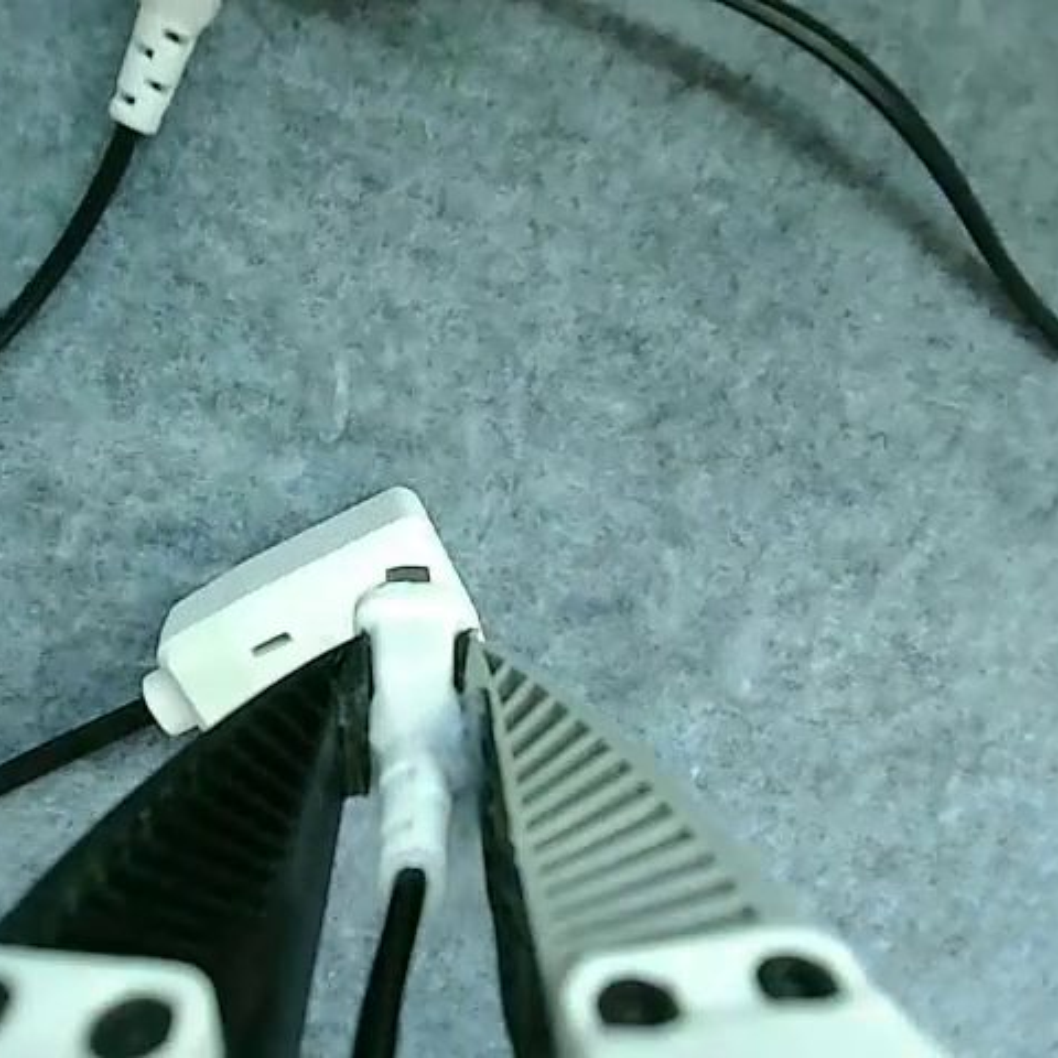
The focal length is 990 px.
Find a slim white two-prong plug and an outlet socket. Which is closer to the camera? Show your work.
Slim white two-prong plug: at (404, 750), depth ≈ 12.3 cm
Outlet socket: at (289, 618), depth ≈ 16.0 cm
Comparison: 12.3 < 16.0
Answer: slim white two-prong plug
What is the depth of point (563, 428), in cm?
17.9
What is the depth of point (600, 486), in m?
0.183
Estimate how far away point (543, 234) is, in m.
0.170
